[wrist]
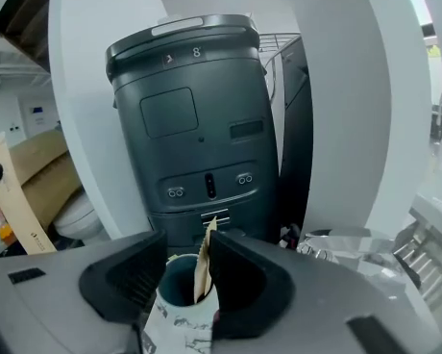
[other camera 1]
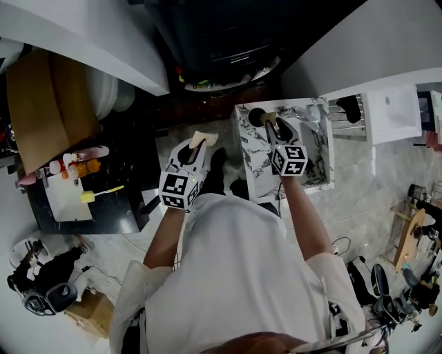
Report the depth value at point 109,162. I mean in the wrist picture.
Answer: 0.518 m
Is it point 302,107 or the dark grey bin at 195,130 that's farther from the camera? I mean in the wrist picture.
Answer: point 302,107
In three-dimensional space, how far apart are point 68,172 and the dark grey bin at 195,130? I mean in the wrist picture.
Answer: 0.821 m
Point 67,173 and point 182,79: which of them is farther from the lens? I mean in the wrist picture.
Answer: point 67,173
